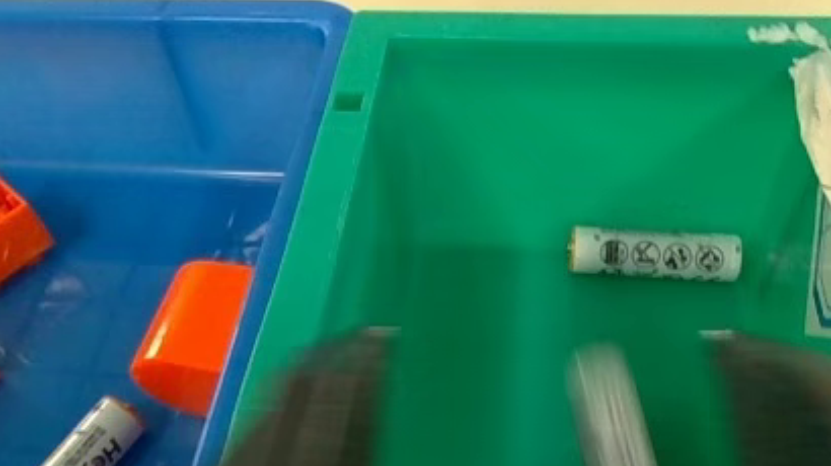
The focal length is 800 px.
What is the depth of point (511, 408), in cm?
22.8
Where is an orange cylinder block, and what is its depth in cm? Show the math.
Pixel: (179, 359)
Endpoints: (164, 402), (215, 261)
Apparent span = √((215 − 164)² + (402 − 261)²) = 150 px
Physical span ≈ 4.3 cm
Distance = focal length × physical span ÷ apparent span = 800 × 4.3 ÷ 150 = 22.9 cm
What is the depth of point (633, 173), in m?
0.230
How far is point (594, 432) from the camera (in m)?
0.201
